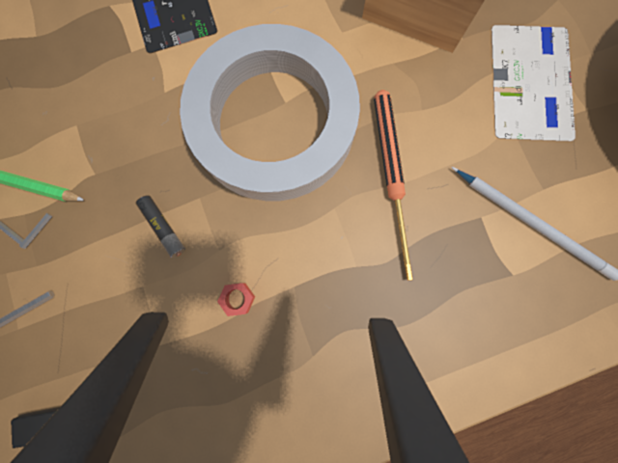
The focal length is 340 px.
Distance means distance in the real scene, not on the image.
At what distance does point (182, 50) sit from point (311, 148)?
0.421ft

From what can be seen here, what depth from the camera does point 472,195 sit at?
23.1 centimetres

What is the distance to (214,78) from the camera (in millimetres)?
220

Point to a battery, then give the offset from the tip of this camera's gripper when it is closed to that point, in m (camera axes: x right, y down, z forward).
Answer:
(160,226), offset (-0.083, -0.031, 0.115)

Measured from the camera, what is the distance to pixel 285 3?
0.254m

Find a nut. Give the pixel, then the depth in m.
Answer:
(228, 306), 0.215 m

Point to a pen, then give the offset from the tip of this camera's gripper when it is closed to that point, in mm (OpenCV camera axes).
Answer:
(540, 225), offset (161, -32, 115)

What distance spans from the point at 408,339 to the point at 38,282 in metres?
0.245

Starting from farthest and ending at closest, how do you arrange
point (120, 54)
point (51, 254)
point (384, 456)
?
point (120, 54) → point (51, 254) → point (384, 456)

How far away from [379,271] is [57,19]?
11.71 inches

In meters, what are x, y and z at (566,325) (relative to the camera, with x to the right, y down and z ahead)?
(0.163, 0.060, 0.218)

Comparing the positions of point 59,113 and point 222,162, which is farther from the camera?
point 59,113

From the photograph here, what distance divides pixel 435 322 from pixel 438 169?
10.2 centimetres

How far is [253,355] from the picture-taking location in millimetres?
218

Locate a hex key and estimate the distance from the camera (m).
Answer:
(30, 236), 0.227 m

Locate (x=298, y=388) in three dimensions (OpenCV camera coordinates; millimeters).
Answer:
(-6, 98, 215)

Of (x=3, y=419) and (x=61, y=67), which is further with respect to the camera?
(x=61, y=67)

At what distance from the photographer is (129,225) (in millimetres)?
231

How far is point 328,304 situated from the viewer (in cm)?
22.2

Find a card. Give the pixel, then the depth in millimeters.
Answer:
[532, 83], 242 millimeters

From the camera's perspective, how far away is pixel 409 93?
24.3 cm

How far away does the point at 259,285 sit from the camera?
224 mm

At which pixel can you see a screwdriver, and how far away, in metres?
[392, 163], 0.223 metres
